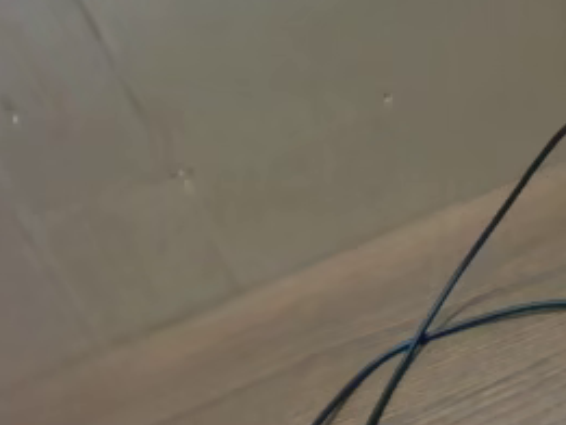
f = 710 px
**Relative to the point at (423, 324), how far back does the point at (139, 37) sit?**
5 inches

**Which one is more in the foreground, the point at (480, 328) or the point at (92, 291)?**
the point at (480, 328)

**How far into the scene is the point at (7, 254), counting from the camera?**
27 inches

